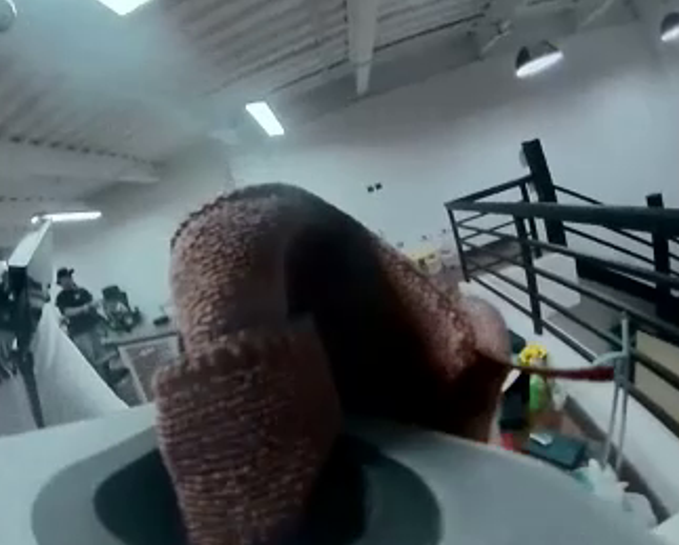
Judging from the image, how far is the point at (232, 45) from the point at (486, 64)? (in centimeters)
355 cm
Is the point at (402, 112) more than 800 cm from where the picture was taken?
no
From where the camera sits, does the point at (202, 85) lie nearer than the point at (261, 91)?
yes
